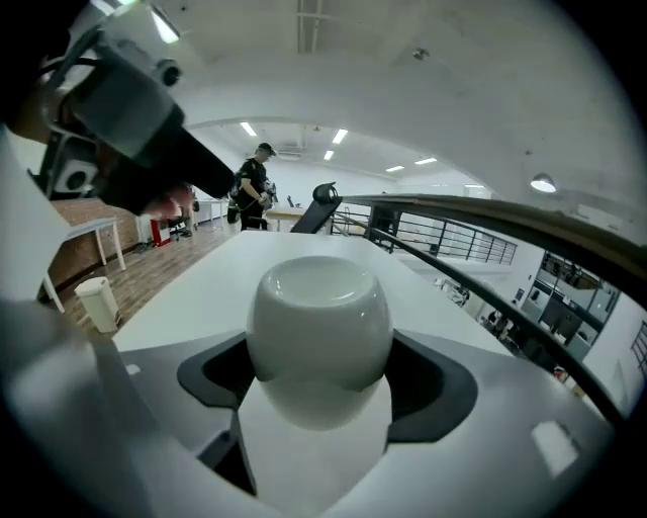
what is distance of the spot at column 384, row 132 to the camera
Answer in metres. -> 2.010
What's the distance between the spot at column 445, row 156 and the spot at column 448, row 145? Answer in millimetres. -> 234
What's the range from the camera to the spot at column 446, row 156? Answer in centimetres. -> 219.8
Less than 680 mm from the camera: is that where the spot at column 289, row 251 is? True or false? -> True
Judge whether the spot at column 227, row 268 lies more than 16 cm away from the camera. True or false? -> True
